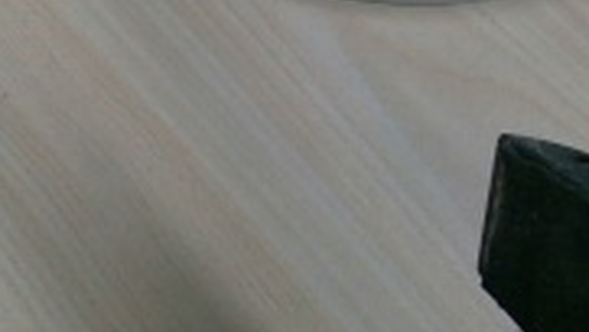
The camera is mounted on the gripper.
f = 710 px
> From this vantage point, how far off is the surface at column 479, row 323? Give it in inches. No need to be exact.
7 inches
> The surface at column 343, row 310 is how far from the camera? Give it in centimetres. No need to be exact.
17 centimetres
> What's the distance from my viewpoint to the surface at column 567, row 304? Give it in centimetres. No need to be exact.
9 centimetres
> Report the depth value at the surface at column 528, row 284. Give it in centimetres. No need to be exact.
10 centimetres
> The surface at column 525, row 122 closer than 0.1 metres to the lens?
No
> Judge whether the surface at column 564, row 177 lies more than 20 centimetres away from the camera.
No
